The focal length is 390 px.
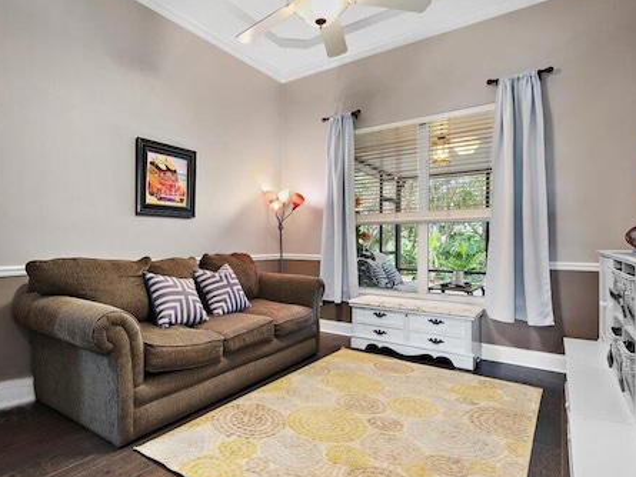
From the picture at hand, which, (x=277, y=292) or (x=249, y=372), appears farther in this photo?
(x=277, y=292)

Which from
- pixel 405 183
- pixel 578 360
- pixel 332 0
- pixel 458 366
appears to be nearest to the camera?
pixel 332 0

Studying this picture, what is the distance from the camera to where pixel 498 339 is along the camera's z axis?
3.61 metres

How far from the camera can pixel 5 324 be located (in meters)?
2.17

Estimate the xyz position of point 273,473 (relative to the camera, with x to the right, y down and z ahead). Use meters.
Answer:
(-0.21, 1.05, 1.69)

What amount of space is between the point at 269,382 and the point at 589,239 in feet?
8.83

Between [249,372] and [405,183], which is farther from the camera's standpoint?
[405,183]

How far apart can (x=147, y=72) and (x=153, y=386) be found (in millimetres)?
2518

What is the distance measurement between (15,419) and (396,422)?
2.21 metres

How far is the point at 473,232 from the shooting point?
3.82 metres

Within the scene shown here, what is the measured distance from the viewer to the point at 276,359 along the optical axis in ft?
9.52

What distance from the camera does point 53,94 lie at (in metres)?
2.41

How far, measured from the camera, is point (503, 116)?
3.52m

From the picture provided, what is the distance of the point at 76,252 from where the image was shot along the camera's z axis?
2550mm

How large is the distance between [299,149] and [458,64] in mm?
1791

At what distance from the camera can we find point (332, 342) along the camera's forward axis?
4.03m

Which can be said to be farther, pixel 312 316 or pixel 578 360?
pixel 312 316

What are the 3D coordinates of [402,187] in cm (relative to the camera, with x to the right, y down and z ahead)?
(83, -52, 413)

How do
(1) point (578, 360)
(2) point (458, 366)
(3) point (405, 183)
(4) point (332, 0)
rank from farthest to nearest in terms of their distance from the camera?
1. (3) point (405, 183)
2. (2) point (458, 366)
3. (1) point (578, 360)
4. (4) point (332, 0)

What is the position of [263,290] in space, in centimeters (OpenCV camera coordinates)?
(-54, 50, 362)

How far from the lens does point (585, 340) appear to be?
10.2ft

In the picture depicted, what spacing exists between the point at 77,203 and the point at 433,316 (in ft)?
9.69

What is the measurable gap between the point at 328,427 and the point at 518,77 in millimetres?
3168
